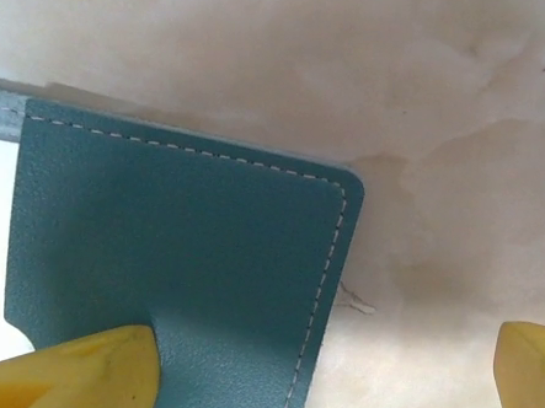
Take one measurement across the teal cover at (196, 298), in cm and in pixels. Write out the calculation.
True span: about 5.8 cm
Endpoints: (9, 256), (324, 328)
Span in the image = sqrt((324 - 9)^2 + (328 - 256)^2) = 323 px
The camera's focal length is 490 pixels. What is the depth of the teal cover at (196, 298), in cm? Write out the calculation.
Depth = focal length * true span / span in the image = 490 * 5.8 / 323 = 8.8 cm
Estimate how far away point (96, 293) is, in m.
0.087
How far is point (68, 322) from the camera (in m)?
0.088
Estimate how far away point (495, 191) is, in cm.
9.5
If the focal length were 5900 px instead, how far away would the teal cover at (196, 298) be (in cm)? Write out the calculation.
Depth = focal length * true span / span in the image = 5900 * 5.8 / 323 = 105.9 cm
